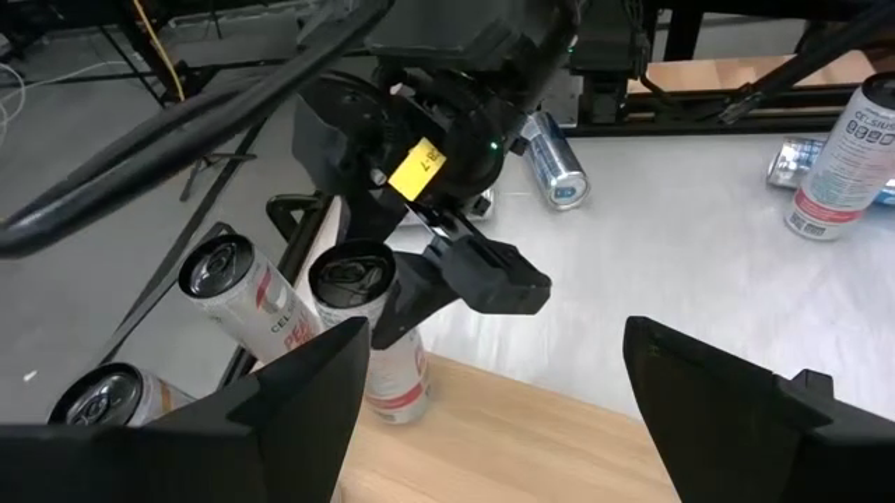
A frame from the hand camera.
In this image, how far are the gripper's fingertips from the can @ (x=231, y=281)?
Approximately 245 millimeters

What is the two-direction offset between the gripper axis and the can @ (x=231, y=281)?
Left 156 millimeters, down 62 millimeters

